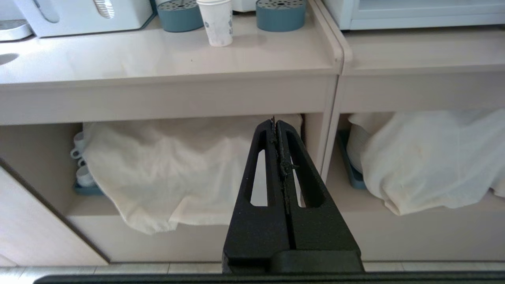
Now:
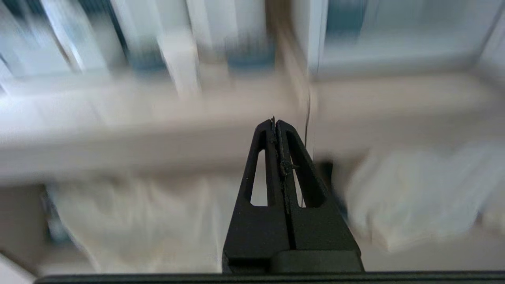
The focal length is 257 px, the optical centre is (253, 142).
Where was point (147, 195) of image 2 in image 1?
[171, 151]
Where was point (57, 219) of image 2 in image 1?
[84, 171]
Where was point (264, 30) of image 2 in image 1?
out of view
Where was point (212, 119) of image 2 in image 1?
[247, 70]
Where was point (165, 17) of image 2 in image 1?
out of view
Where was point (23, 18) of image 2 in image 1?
out of view
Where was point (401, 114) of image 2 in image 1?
[433, 74]
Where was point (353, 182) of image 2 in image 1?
[371, 148]
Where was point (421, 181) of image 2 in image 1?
[438, 149]
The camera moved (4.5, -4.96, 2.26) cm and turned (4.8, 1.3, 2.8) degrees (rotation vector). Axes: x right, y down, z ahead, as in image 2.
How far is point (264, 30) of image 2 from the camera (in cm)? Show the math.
Same point in image 1: out of view, so can't triangulate
Depth: about 69.6 cm
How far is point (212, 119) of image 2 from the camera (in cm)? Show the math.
Same point in image 1: (247, 70)
Lens distortion: small
Corrected for the turn = (247, 70) rotated by (-4.8, -1.3, -2.8) degrees = (238, 93)
Disparity in x = 238 - 212 = 26 px
Pixels from centre = 238 - 253 = -15 px
Depth = (focal length * move right - pixels from centre * move ahead) / disparity = (257 * 4.5 - (-15) * 2.26) / 26 = (1156.5 - (-33.9)) / 26 = 1190.4 / 26 = 45.8 cm
